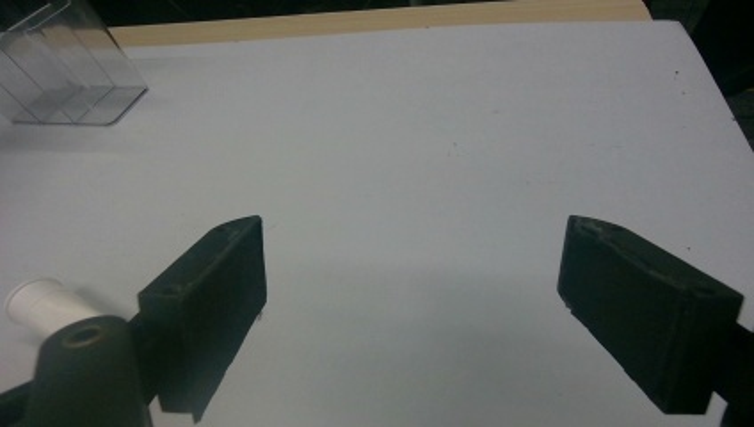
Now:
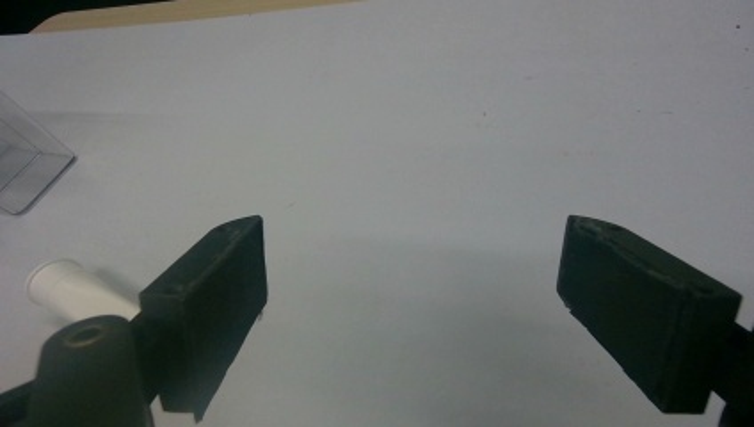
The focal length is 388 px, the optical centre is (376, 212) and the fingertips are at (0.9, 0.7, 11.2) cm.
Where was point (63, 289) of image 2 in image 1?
[43, 307]
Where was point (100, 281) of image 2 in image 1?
[81, 300]
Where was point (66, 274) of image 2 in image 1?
[47, 293]
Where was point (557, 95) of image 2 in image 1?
[522, 127]
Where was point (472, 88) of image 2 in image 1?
[445, 118]
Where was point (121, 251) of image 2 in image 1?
[103, 270]
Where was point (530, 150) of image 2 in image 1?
[498, 177]
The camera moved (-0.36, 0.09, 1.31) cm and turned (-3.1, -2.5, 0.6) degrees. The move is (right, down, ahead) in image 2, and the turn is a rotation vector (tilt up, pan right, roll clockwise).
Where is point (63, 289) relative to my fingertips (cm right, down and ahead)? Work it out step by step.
In image 1: (43, 307)
Lens distortion: small
Corrected for the turn = (43, 307) rotated by (3.1, 2.5, -0.6) degrees = (76, 285)
Disparity in x = 76 − 63 = 13 px
Pixels from centre = 76 − 376 = -300 px
Depth = (focal length × move right − pixels from centre × move ahead) ÷ disparity = (388 × (-0.36) − (-300) × 1.31) ÷ 13 = (-139.68 − (-393)) ÷ 13 = 253.32 ÷ 13 = 19.5 cm
Right of the camera ≈ -15.9 cm
Down from the camera ≈ 3.9 cm
Offset = (right, down, depth) − fingertips = (-15.9, 3.9, 19.5) − (0.9, 0.7, 11.2) = (-16.8, 3.2, 8.3) cm
Between the fingers? no
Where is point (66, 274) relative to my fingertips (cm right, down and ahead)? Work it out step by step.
In image 1: (47, 293)
Lens distortion: small
Corrected for the turn = (47, 293) rotated by (3.1, 2.5, -0.6) degrees = (79, 272)
Disparity in x = 79 − 66 = 13 px
Pixels from centre = 79 − 376 = -297 px
Depth = (focal length × move right − pixels from centre × move ahead) ÷ disparity = (388 × (-0.36) − (-297) × 1.31) ÷ 13 = (-139.68 − (-389.07)) ÷ 13 = 249.39 ÷ 13 = 19.2 cm
Right of the camera ≈ -15.5 cm
Down from the camera ≈ 3.1 cm
Offset = (right, down, depth) − fingertips = (-15.5, 3.1, 19.2) − (0.9, 0.7, 11.2) = (-16.4, 2.4, 8.0) cm
Between the fingers? no
